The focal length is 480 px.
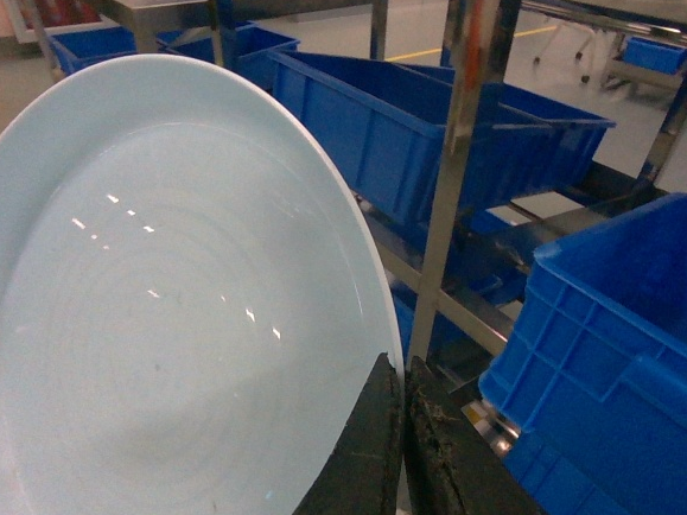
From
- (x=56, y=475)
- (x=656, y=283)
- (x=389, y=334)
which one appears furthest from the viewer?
(x=656, y=283)

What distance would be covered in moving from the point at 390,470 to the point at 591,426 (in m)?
0.393

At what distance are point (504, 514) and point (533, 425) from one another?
16.95 inches

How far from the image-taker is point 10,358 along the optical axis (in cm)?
16.6

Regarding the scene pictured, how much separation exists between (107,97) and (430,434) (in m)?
0.132

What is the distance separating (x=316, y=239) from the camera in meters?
0.119

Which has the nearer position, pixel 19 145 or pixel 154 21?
pixel 19 145

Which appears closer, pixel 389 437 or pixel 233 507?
pixel 389 437

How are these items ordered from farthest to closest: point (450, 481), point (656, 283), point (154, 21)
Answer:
point (154, 21) > point (656, 283) > point (450, 481)

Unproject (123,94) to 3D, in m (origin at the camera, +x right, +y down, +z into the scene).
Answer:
(-0.065, -0.048, 0.142)

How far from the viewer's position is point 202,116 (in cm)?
13.5

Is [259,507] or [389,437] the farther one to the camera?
[259,507]

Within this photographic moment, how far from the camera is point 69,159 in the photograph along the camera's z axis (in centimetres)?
15.8

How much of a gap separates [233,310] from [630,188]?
1237 mm

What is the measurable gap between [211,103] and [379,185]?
0.684 meters

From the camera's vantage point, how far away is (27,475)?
155mm

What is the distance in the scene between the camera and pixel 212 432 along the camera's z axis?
13.3 cm

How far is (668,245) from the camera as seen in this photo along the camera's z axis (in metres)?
0.688

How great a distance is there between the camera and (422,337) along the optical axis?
74.9 centimetres

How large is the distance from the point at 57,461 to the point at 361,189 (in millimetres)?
725

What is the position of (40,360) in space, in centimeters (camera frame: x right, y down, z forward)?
(-10.1, 3.4, 16.1)

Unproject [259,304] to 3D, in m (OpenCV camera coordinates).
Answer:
(-0.023, 0.013, 0.132)

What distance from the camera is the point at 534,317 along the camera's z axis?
1.363ft
